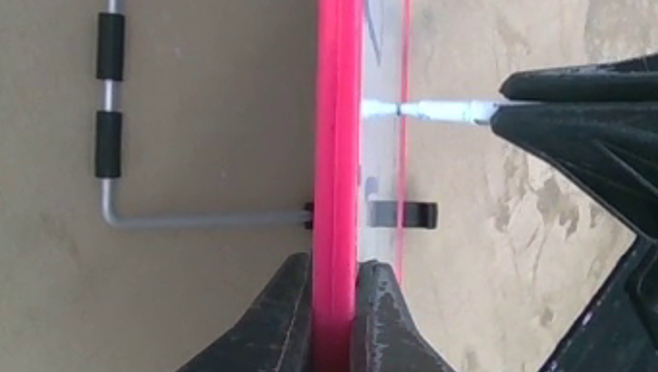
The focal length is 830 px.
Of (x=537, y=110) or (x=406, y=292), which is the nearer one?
(x=537, y=110)

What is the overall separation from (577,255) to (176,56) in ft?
1.026

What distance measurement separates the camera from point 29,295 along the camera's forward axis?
32.2cm

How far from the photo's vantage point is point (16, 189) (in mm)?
316

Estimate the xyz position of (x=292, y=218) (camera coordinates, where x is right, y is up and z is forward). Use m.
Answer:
(-0.016, -0.015, 0.392)

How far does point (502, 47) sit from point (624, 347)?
0.241 m

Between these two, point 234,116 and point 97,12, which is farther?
point 234,116

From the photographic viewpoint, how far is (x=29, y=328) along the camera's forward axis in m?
0.323

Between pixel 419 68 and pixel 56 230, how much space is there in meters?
0.206

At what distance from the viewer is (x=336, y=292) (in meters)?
0.116

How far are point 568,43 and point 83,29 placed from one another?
316mm

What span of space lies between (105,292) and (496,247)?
241 millimetres

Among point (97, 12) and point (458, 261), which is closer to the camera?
point (97, 12)

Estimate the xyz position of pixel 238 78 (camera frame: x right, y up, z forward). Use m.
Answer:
(-0.040, 0.048, 0.371)

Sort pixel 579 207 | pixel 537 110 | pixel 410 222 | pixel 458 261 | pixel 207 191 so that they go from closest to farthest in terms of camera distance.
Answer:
pixel 537 110
pixel 207 191
pixel 410 222
pixel 458 261
pixel 579 207

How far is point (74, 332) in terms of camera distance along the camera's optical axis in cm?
33.4

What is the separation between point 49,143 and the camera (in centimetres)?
32.2

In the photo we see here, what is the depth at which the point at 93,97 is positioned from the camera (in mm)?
331

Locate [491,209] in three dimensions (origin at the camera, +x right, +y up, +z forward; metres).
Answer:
(0.096, -0.013, 0.483)

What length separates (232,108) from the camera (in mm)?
370

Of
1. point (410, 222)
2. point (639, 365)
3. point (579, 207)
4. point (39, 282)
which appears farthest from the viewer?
point (639, 365)

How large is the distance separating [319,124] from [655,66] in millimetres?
204

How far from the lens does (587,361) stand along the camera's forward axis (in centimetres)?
55.0
